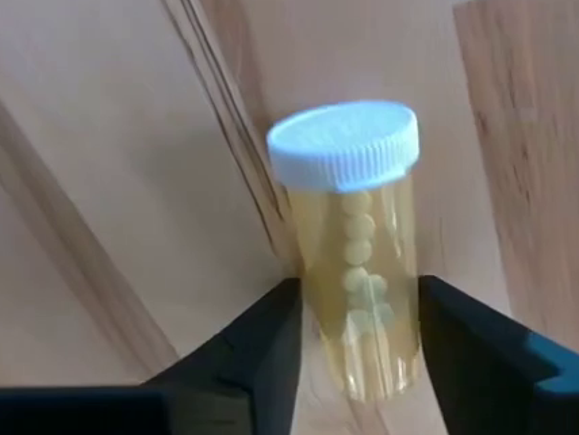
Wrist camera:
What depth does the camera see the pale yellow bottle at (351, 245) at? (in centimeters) About 8.8 cm.
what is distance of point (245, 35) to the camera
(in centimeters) About 8.3 cm.
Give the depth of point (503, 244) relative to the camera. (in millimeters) About 104 mm.
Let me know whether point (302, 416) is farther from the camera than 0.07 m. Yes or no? Yes.
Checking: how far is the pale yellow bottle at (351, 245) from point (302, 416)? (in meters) About 0.069 m.
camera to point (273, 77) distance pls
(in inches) About 3.4 in.
